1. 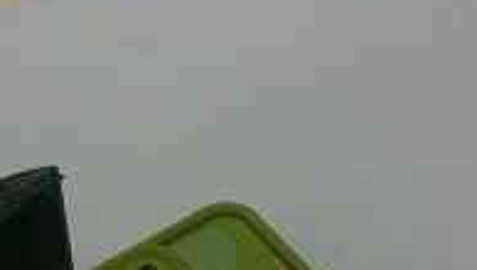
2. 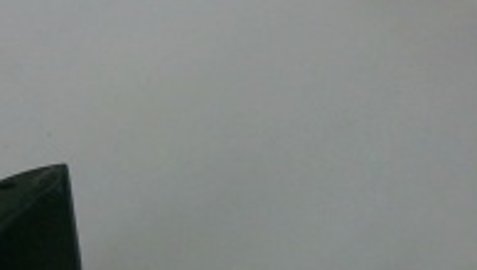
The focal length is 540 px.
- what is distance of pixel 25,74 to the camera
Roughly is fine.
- It's about 278 mm away.
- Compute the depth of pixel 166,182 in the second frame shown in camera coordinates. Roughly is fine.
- I'd say 226 mm.
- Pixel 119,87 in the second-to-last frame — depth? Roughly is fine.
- Roughly 287 mm from the viewpoint.
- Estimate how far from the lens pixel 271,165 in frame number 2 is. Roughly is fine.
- Depth: 230 mm.
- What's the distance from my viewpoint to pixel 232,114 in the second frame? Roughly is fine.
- The camera is 254 mm from pixel 232,114 in the second frame.
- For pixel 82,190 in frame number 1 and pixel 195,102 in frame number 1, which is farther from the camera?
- The more distant is pixel 195,102 in frame number 1.
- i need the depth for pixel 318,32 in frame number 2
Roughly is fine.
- Estimated at 297 mm.
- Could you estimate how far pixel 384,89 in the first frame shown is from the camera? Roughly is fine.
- Looks like 277 mm.
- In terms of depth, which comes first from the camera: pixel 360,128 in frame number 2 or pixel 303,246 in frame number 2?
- Pixel 303,246 in frame number 2 is the nearer one.
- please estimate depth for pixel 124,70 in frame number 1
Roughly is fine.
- Close to 298 mm.
